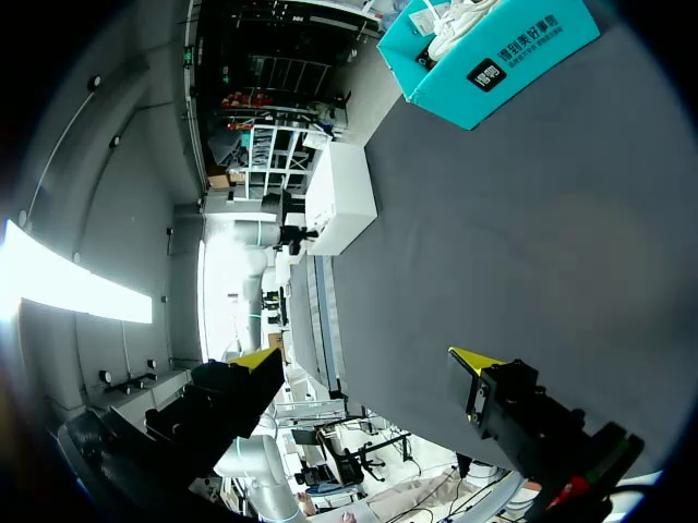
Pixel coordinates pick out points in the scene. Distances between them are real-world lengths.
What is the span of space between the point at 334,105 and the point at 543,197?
3822mm

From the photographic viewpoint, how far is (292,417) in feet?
5.786

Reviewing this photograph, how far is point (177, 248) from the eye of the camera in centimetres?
382.0

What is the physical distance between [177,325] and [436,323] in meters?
5.234

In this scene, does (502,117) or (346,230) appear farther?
(346,230)

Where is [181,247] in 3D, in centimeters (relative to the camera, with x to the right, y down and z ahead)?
(-408.6, -44.9, 387.7)

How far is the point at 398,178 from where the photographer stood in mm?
594

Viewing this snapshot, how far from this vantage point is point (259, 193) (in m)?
4.568

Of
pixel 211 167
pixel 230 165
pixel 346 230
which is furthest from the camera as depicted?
pixel 211 167

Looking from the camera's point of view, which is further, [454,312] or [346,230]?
[346,230]

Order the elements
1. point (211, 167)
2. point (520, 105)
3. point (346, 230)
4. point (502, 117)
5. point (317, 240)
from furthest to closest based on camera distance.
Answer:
point (211, 167), point (317, 240), point (346, 230), point (502, 117), point (520, 105)

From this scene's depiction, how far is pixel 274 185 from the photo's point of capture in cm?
456.4

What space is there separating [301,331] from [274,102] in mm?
3325

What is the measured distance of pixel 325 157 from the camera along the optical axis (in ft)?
2.430

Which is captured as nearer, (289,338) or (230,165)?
(230,165)

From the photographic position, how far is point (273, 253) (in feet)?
13.545

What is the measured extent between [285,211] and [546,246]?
3.825m

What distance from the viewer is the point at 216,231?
4314 millimetres

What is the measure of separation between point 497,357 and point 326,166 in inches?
29.11

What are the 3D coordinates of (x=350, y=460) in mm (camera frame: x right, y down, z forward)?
(-135, 1754, 1539)

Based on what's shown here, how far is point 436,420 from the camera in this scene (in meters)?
0.457

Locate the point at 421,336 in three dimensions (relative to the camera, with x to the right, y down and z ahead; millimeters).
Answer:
(136, 165, 527)

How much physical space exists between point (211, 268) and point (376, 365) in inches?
188.98
